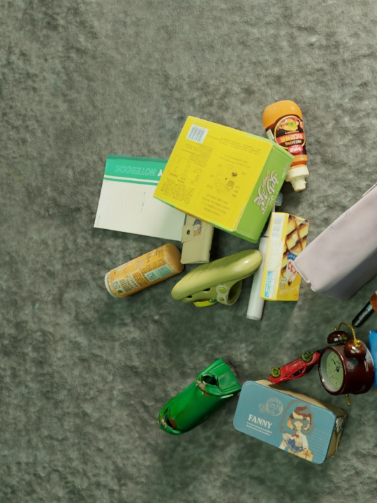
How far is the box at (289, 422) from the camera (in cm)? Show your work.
Edge pixels: (237, 401), (340, 439)
Real span ≈ 17.7 cm
Span in pixels = √((340 − 237)² + (439 − 401)²) = 110 px
Focal length ≈ 640 px
Distance from the camera = focal length × real span / span in pixels = 640 × 17.7 / 110 = 103.0 cm
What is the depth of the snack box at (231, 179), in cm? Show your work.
Edge pixels: (171, 152), (275, 198)
Real span ≈ 19.0 cm
Span in pixels = √((275 − 171)² + (198 − 152)²) = 114 px
Distance from the camera = focal length × real span / span in pixels = 640 × 19.0 / 114 = 106.7 cm
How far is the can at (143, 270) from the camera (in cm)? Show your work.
Edge pixels: (106, 289), (181, 254)
Real span ≈ 15.1 cm
Span in pixels = √((181 − 106)² + (289 − 254)²) = 83 px
Distance from the camera = focal length × real span / span in pixels = 640 × 15.1 / 83 = 116.4 cm
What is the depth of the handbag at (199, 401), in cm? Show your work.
Edge pixels: (163, 430), (232, 371)
Real span ≈ 15.3 cm
Span in pixels = √((232 − 163)² + (430 − 371)²) = 91 px
Distance from the camera = focal length × real span / span in pixels = 640 × 15.3 / 91 = 107.6 cm
